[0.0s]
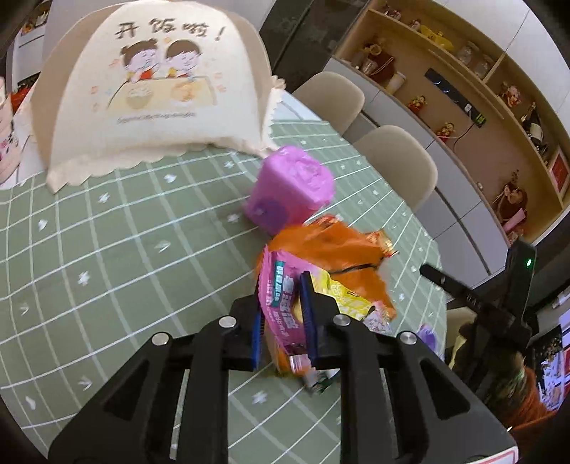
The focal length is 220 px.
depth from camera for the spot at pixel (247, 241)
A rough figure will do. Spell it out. two hundred sixty-nine millimetres
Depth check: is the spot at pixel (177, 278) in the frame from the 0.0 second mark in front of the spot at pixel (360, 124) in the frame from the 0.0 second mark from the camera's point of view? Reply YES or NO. YES
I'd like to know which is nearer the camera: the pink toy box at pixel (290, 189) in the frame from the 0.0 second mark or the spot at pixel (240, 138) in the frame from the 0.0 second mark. the pink toy box at pixel (290, 189) in the frame from the 0.0 second mark
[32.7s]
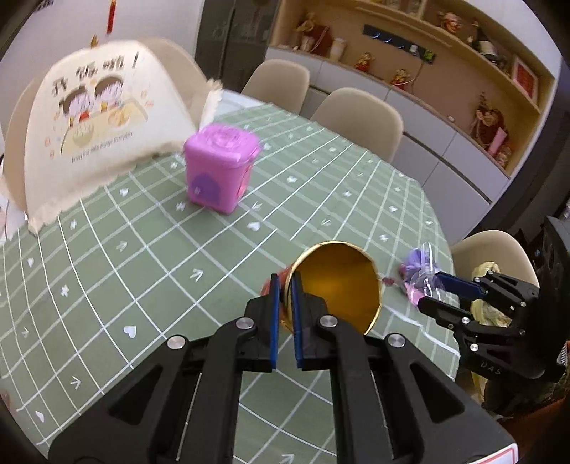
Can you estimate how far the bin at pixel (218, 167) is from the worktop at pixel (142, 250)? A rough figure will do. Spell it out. one hundred thirty-three millimetres
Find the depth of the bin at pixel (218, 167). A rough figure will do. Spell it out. two hundred twenty-nine millimetres
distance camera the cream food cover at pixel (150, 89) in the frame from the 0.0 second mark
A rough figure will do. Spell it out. two hundred sixteen millimetres
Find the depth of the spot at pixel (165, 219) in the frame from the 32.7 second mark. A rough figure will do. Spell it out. two hundred fifty-seven millimetres
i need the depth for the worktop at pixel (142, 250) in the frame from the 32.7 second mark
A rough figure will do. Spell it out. two hundred twenty millimetres
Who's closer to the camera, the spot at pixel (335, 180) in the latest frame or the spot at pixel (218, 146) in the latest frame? the spot at pixel (218, 146) in the latest frame
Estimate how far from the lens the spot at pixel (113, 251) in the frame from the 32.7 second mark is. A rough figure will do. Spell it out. two hundred six millimetres
